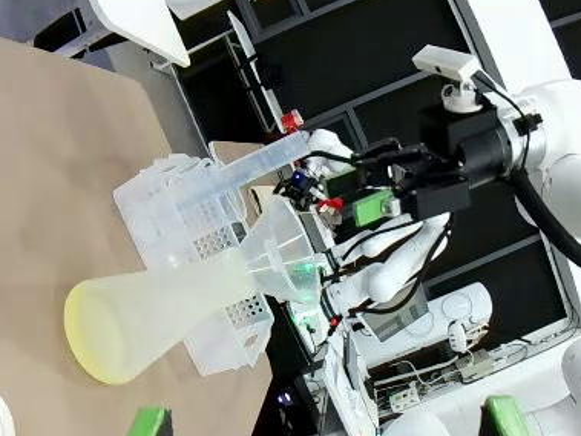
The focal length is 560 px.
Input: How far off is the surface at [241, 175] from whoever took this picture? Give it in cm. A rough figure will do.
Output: 69 cm
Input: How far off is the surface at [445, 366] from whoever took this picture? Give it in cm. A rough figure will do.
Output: 449 cm
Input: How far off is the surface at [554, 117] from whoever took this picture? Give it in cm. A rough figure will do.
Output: 54 cm
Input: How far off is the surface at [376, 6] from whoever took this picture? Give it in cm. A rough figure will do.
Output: 385 cm
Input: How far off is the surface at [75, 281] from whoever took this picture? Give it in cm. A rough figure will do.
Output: 51 cm
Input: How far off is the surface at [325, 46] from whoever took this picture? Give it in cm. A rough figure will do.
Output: 396 cm
